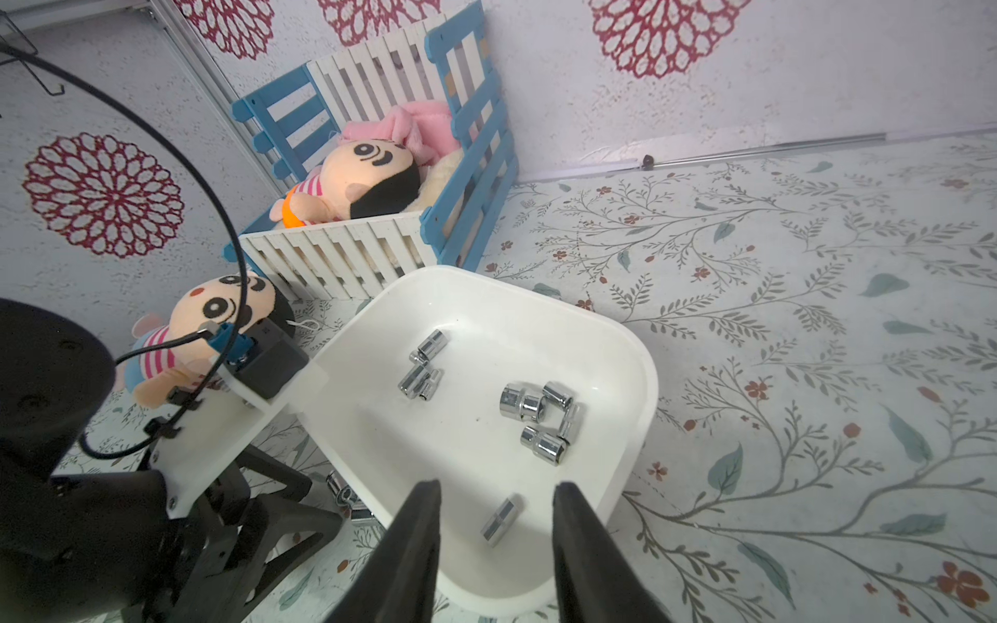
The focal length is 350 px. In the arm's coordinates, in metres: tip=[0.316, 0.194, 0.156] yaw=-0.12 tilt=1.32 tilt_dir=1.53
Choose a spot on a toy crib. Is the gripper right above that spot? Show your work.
Toy crib: at (330, 260)
Going straight down, the gripper lands at: (549, 581)
Gap right in the picture ~ -0.229 m
Gap up in the picture ~ 0.301 m
Picture right, in the arm's axes = (cos(yaw), sin(yaw)) = (cos(-0.12), sin(-0.12)) = (0.993, -0.120)
Picture up, in the arm's axes = (-sin(yaw), cos(yaw)) = (0.120, 0.993)
Move = gap right * picture right + gap up * picture up = -0.229 * (0.993, -0.120) + 0.301 * (0.120, 0.993) = (-0.191, 0.326) m
Goal = tip + move = (0.316, 0.194) + (-0.191, 0.326) = (0.125, 0.520) m
Length of the move = sqrt((-0.191)**2 + 0.326**2) = 0.378 m
Lined up (within 0.02 m)? 0.378 >= 0.02, so no
